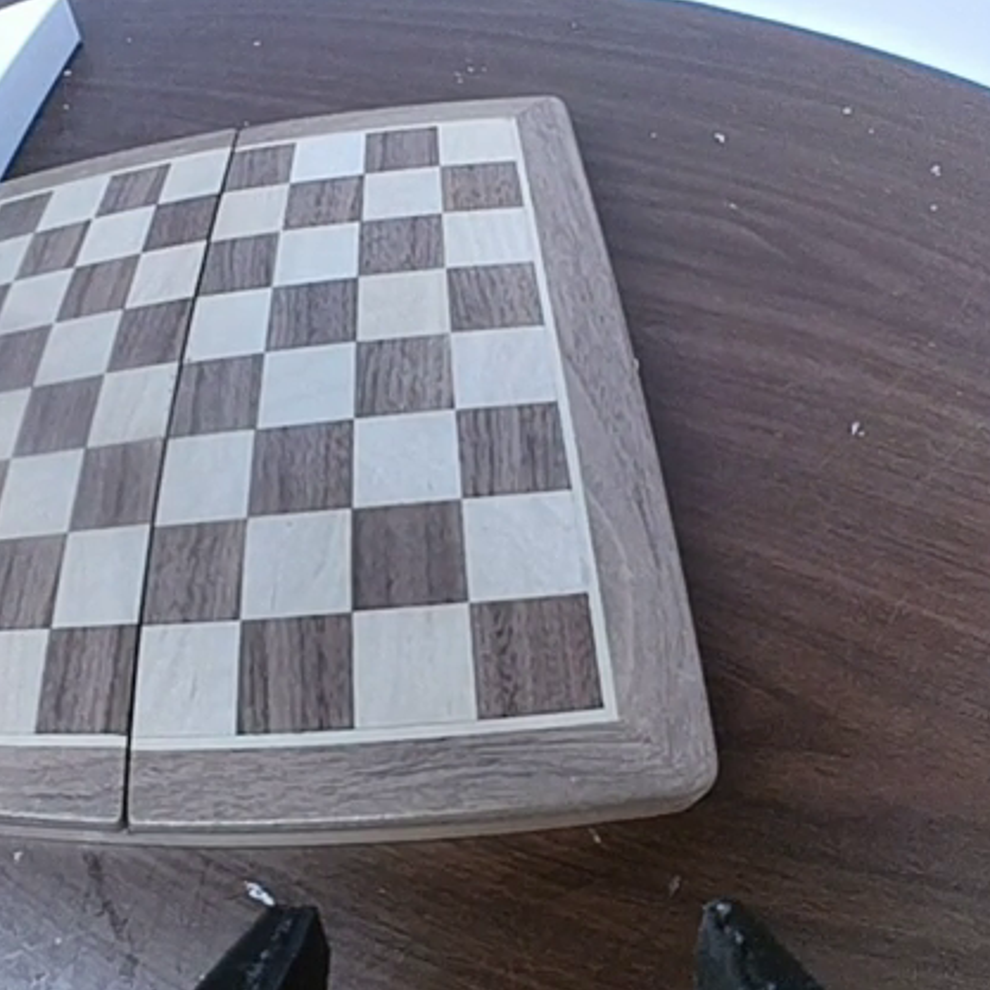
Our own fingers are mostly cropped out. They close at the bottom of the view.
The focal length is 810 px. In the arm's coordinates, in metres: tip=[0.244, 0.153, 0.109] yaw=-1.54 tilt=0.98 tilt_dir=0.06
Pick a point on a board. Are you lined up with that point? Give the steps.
Board: pixel (293, 549)
Where the gripper would land if lowered straight down: (521, 955)
Offset right in the image ~ -0.058 m
Offset up in the image ~ 0.102 m
Image right, in the arm's axes = (cos(yaw), sin(yaw)) = (cos(-1.54), sin(-1.54)) = (0.031, -1.000)
Image up, in the arm's axes = (-sin(yaw), cos(yaw)) = (1.000, 0.031)
Move = offset right * image right + offset up * image up = -0.058 * (0.031, -1.000) + 0.102 * (1.000, 0.031) = (0.100, 0.061) m
Target = tip + move = (0.244, 0.153) + (0.100, 0.061) = (0.344, 0.214) m
Distance to move = sqrt(0.100**2 + 0.061**2) = 0.117 m
Lined up (within 0.02 m)? 0.117 >= 0.02, so no
